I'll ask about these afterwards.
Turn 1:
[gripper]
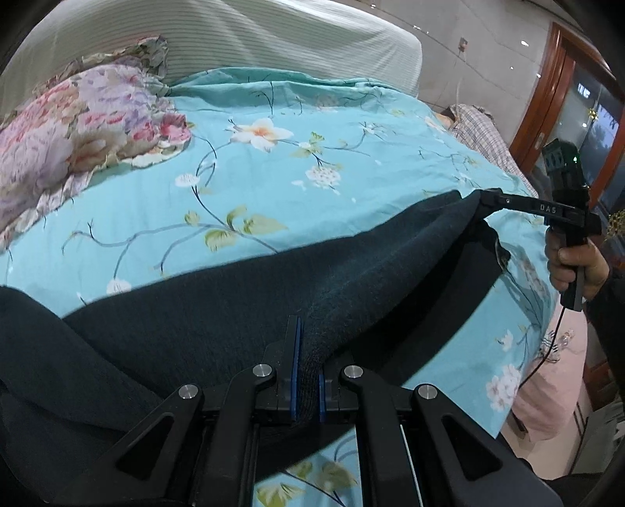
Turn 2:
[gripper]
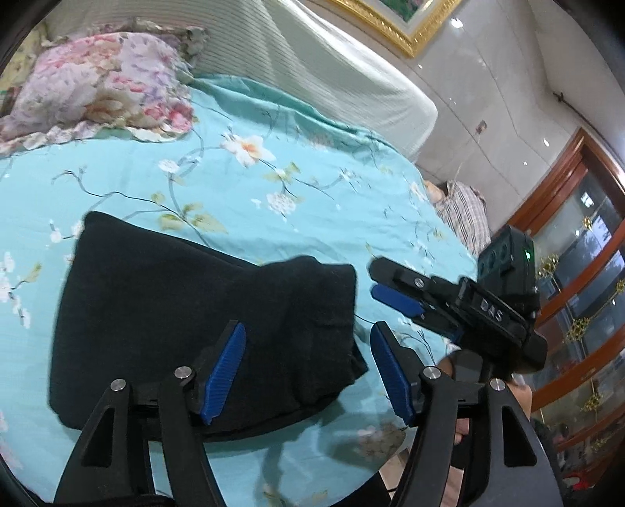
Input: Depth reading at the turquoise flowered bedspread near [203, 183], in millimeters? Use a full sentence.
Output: The turquoise flowered bedspread near [203, 183] has a depth from the camera of 305 millimeters.
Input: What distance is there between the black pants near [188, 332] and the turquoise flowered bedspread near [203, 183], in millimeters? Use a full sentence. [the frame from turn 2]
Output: The distance of the black pants near [188, 332] from the turquoise flowered bedspread near [203, 183] is about 240 millimeters.
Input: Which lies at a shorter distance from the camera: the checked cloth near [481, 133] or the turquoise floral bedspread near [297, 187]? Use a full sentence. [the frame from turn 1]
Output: Of the checked cloth near [481, 133] and the turquoise floral bedspread near [297, 187], the shallower in depth is the turquoise floral bedspread.
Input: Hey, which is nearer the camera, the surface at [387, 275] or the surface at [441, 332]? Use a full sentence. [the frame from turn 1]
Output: Of the surface at [441, 332] and the surface at [387, 275], the one nearer the lens is the surface at [387, 275].
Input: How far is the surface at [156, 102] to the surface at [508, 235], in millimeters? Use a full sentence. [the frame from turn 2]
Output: A string stretched from the surface at [156, 102] to the surface at [508, 235] would measure 526 millimeters.
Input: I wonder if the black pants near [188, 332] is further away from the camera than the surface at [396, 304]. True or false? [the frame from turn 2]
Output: false
